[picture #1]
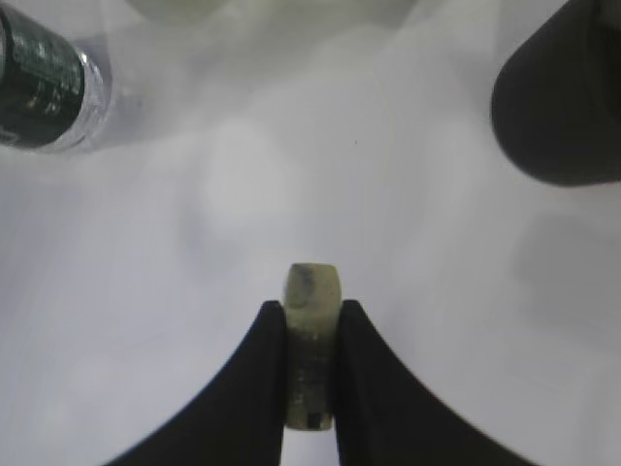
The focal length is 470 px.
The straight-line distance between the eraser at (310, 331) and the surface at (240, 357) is 0.7 inches.
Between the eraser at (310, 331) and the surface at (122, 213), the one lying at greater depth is the surface at (122, 213).
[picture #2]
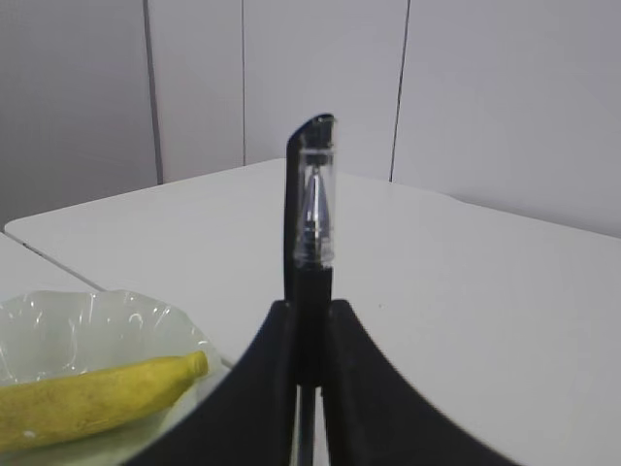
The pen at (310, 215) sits 4.3 inches from the camera.
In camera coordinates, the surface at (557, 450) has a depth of 12.7 inches.
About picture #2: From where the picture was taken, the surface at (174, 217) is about 28.2 inches away.
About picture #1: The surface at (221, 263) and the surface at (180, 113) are 3.4 inches apart.
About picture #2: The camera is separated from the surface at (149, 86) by 54.0 inches.
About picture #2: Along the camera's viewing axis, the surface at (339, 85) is 37.5 inches out.
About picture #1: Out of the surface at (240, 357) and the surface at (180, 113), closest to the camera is the surface at (240, 357).
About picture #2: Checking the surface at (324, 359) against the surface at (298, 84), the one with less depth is the surface at (324, 359).
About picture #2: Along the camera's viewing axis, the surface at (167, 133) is 55.3 inches out.
